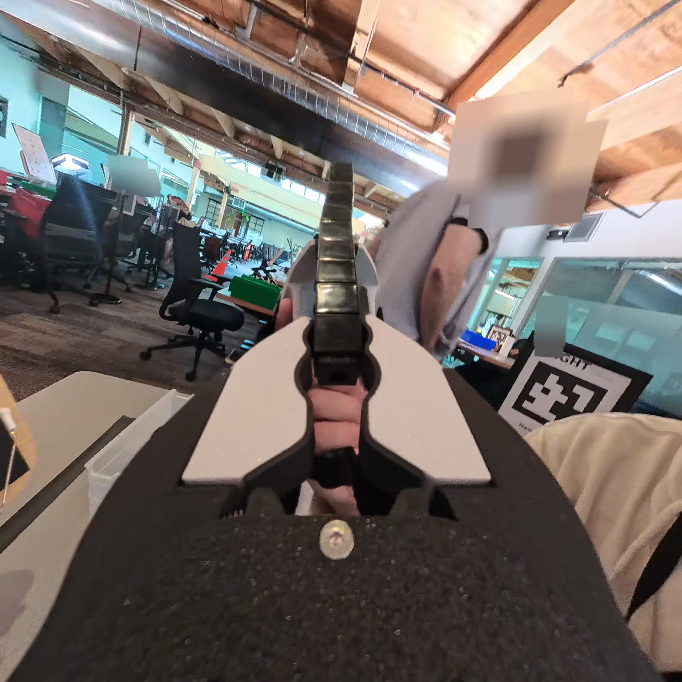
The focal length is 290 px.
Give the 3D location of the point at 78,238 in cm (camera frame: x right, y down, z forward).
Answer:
(-213.1, -83.3, 232.5)

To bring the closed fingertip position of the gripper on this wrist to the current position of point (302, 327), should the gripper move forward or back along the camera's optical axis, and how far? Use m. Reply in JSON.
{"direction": "back", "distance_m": 0.027}

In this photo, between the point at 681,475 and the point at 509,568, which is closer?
the point at 509,568

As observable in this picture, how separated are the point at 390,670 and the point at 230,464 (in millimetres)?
45

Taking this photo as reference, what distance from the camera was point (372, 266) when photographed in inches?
7.11

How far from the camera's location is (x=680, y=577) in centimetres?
27.5

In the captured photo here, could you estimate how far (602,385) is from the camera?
0.686m

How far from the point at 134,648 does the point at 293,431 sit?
42 millimetres

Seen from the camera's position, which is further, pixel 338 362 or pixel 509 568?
pixel 338 362

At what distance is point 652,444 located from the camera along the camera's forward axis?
13.50 inches

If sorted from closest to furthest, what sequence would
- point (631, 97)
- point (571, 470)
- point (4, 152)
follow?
point (571, 470) → point (631, 97) → point (4, 152)

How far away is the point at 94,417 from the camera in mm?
538

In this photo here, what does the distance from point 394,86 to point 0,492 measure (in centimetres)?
457.7

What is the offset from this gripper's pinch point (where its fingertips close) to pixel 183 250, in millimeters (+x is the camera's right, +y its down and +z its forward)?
(-1072, -605, 1802)

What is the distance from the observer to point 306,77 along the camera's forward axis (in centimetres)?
310.2

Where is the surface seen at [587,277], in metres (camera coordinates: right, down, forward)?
(3.481, -0.896, 4.043)

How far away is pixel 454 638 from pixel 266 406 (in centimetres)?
5.9

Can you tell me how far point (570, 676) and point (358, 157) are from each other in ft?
15.158

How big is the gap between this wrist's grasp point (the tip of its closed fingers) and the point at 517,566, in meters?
0.112

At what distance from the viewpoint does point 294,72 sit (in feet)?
10.078

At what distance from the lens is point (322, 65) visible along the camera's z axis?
337.6 cm

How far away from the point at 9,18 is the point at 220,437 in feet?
25.232

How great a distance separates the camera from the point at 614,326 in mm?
3706

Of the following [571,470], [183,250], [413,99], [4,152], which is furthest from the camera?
[4,152]

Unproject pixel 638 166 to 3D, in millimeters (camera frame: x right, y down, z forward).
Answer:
(3545, -2074, 3406)

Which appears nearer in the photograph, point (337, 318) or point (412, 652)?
point (412, 652)

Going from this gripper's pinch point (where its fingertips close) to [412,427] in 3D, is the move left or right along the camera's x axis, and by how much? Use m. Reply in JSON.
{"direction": "right", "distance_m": 0.020}
